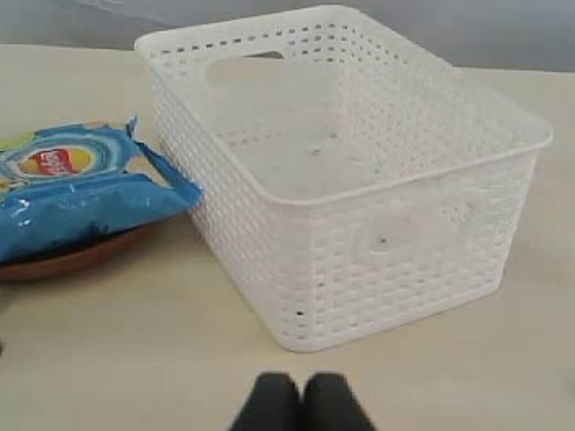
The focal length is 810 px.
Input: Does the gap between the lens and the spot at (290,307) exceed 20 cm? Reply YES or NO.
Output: YES
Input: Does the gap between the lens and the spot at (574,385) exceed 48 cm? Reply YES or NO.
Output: NO
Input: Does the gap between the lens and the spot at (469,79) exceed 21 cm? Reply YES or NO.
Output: YES
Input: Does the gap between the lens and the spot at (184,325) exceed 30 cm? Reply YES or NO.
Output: YES
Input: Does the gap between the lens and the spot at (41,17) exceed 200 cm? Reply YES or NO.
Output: NO
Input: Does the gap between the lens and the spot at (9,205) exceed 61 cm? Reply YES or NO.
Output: NO
